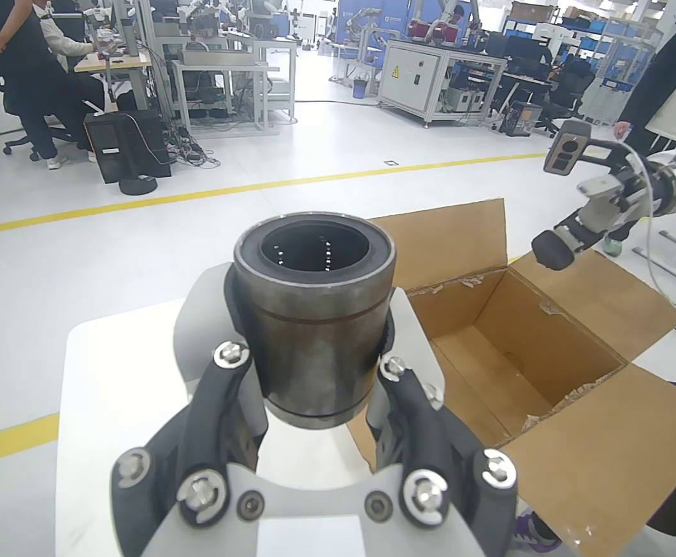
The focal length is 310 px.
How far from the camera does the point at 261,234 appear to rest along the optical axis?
0.344 ft

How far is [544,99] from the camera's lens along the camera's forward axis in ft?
16.080

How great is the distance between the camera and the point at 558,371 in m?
0.506

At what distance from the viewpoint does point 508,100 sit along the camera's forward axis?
4.864m

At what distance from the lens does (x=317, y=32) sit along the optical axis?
5874mm

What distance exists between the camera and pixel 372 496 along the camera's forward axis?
5.9cm

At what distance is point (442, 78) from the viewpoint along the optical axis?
4.033 m

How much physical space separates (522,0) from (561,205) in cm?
589.5

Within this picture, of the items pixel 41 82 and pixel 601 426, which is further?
pixel 41 82

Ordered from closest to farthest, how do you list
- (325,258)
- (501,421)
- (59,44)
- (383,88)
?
(325,258)
(501,421)
(59,44)
(383,88)

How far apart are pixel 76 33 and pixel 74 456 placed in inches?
161.87

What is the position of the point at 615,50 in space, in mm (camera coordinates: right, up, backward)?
(5272, 4322, -5600)

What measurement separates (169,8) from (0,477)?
436.6cm

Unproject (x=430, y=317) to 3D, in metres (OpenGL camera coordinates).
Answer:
(0.166, -0.070, -0.552)

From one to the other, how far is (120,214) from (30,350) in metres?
1.090

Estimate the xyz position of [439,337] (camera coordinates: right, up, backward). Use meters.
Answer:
(0.206, -0.120, -0.622)

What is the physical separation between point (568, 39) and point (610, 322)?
7.226 metres

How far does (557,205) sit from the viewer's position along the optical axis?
2980mm

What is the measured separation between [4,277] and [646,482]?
89.32 inches

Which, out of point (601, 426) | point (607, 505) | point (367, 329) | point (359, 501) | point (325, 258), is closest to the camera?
point (359, 501)

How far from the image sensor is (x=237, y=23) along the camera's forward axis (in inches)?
133.21

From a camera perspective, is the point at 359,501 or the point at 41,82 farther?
the point at 41,82

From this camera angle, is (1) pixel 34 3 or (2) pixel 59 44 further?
(2) pixel 59 44
